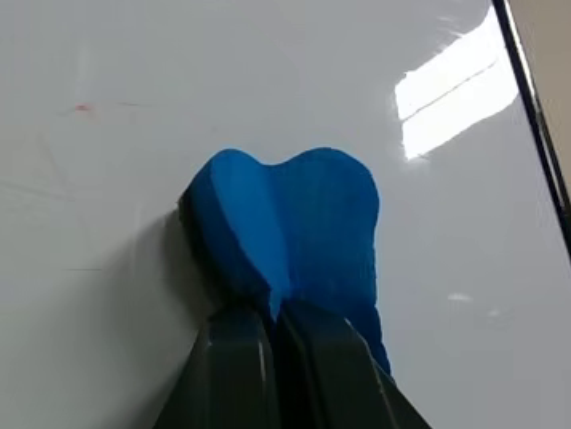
I need the actual distance from point x=362, y=79 to the eraser at x=285, y=229, not the on-screen one. Roughly is fine.

5 cm

Tell me how far into the scene point x=304, y=101 sits, measured from the camera. Roughly is fine.

13 cm

Need depth of the eraser at x=285, y=229 from the camera. Roughly is fine.

10 cm

Can you tell how far point x=296, y=4 is from the camera? Roughly is fine.

14 cm

How far is point x=520, y=232 from where the picture was taken? Roughly is fine.

14 cm

depth from camera for point x=395, y=346
Roughly is fine.

12 cm

camera to point x=31, y=138 distance pls
Roughly is fine.

11 cm

